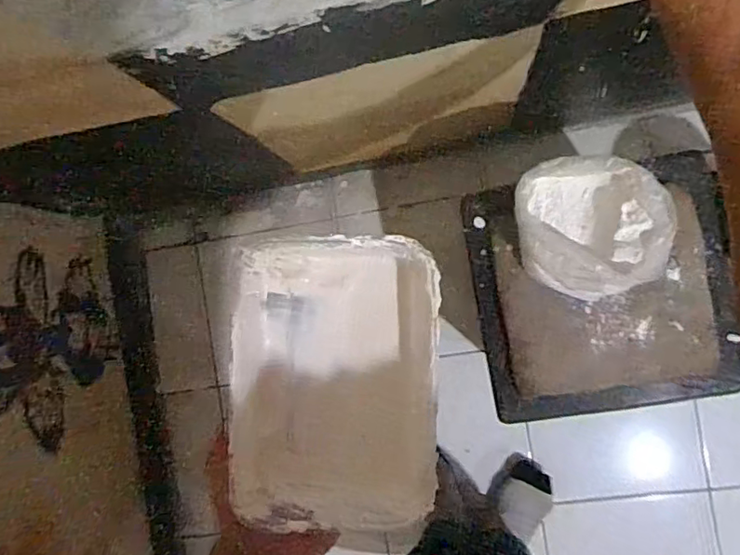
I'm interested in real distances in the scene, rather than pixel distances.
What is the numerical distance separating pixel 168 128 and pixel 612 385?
74.4cm

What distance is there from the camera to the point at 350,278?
0.372 meters

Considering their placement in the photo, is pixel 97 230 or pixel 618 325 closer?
pixel 618 325

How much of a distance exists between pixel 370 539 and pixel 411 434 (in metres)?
0.739

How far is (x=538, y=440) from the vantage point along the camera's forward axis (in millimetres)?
1061

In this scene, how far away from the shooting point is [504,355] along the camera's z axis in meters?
0.726

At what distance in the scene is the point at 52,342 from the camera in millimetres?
911

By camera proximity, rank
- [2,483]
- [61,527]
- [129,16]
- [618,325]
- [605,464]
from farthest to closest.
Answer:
1. [605,464]
2. [61,527]
3. [2,483]
4. [618,325]
5. [129,16]

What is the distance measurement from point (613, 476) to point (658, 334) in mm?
419

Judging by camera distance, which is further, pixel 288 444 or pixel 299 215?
pixel 299 215

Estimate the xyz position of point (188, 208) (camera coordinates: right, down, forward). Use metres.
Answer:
(-0.310, -0.118, 0.995)

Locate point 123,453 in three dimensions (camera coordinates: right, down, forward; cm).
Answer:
(-42.3, 30.1, 100.0)

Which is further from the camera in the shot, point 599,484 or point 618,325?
point 599,484

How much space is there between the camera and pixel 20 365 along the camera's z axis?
86.2 cm

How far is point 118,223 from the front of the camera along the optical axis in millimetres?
947

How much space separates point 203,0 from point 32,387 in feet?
2.265

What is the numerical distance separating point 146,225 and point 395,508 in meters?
0.756

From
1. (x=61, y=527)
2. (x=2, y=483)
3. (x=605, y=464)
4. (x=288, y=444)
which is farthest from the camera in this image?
(x=605, y=464)

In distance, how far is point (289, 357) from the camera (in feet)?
1.206

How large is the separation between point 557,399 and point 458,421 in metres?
0.445

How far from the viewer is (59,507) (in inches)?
34.45

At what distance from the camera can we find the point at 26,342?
0.876 metres

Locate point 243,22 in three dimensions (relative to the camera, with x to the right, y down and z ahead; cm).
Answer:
(-10.3, -20.7, 47.3)
